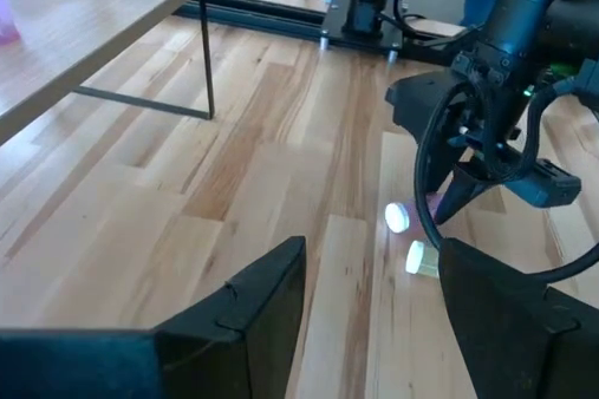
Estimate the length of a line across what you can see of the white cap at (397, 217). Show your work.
Real size ≈ 2.6 cm
Opposite edges: (397, 203), (397, 233)
Size in pixels = 233 - 203 = 30 px
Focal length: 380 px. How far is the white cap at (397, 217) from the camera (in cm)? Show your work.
Depth = focal length * real size / size in pixels = 380 * 2.6 / 30 = 32.9 cm
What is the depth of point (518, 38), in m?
0.24
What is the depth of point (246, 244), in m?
0.31
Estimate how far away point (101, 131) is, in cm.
38.1
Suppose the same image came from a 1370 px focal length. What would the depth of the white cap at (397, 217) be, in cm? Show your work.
Depth = focal length * real size / size in pixels = 1370 * 2.6 / 30 = 118.7 cm
